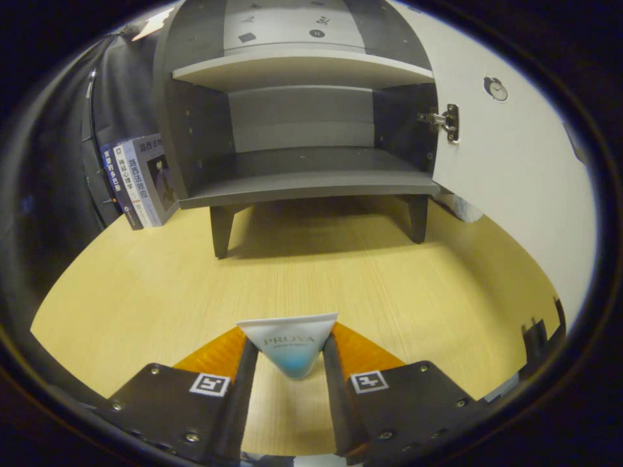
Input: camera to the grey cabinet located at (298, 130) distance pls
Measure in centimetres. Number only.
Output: 46.0
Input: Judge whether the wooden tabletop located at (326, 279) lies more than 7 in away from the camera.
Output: Yes
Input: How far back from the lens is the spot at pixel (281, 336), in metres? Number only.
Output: 0.107
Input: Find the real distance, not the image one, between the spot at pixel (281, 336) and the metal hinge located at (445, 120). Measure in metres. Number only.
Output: 0.312
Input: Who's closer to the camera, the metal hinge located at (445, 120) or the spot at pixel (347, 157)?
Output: metal hinge located at (445, 120)
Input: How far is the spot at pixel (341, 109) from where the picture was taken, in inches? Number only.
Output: 17.1
